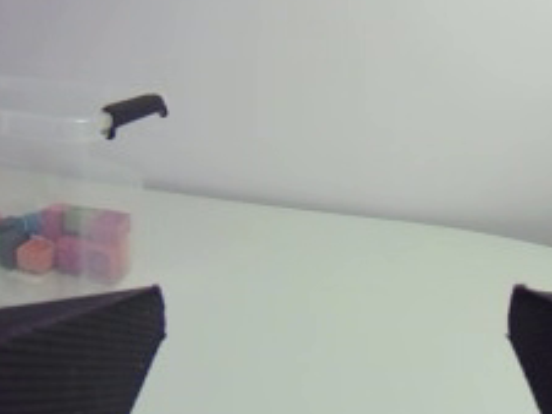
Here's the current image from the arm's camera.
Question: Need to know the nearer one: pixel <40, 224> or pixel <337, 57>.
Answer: pixel <40, 224>

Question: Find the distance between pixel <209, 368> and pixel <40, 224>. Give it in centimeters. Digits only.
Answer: 17.0

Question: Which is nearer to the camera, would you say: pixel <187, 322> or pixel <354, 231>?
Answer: pixel <187, 322>

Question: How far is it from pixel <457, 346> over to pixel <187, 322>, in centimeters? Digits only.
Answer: 23.7

